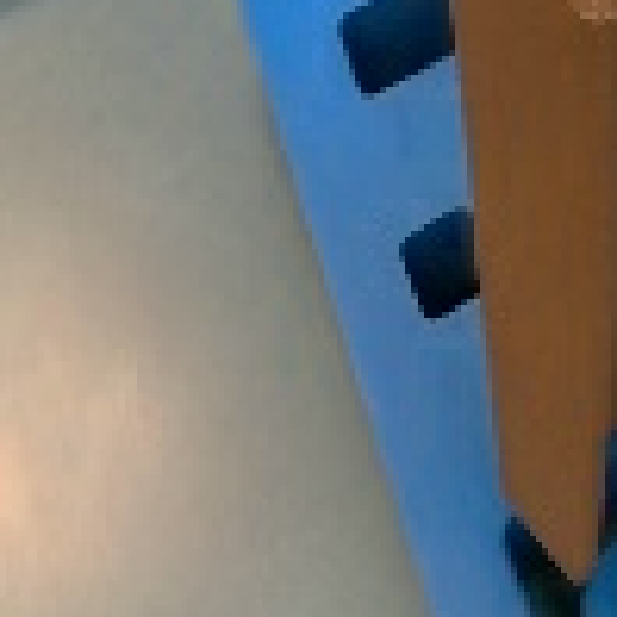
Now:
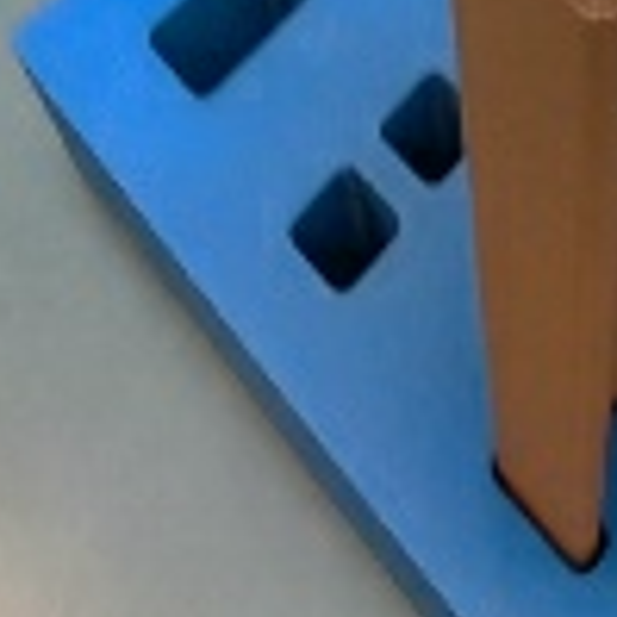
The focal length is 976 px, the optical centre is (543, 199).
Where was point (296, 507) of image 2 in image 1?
[363, 463]
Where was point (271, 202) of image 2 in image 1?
[396, 206]
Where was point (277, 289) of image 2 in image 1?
[379, 285]
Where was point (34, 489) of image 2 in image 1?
[173, 345]
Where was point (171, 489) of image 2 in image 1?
[272, 397]
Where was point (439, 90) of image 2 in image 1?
hidden
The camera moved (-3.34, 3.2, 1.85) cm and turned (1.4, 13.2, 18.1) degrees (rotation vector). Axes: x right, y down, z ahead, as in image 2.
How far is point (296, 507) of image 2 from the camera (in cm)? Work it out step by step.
In image 1: (363, 463)
Lens distortion: small, but non-square pixels can throw off triangulation
Depth: about 27.4 cm
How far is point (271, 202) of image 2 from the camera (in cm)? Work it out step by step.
In image 1: (396, 206)
Lens distortion: small
Corrected for the turn = (396, 206) rotated by (-1.4, -13.2, -18.1) degrees = (171, 316)
Shift in y = 316 - 202 = 114 px
Pixels from centre = 316 - 199 = 117 px
Depth = (focal length * move down - pixels from centre * move ahead) / shift = (976 * 3.2 - 117 * 1.85) / 114 = (3123.2 - 216.45) / 114 = 2906.75 / 114 = 25.5 cm
